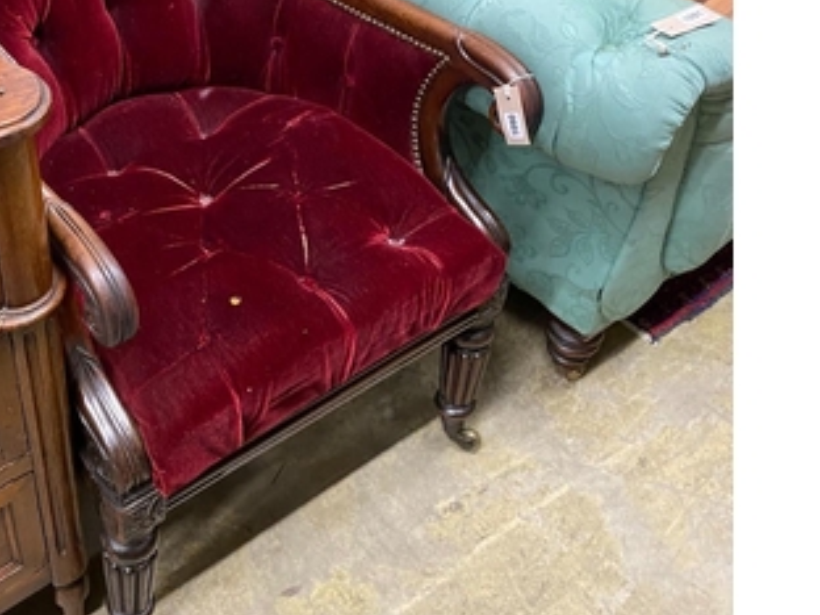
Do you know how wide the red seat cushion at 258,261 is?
0.54 meters.

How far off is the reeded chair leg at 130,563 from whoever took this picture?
1.63 meters.

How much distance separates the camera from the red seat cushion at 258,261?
1.66 meters.

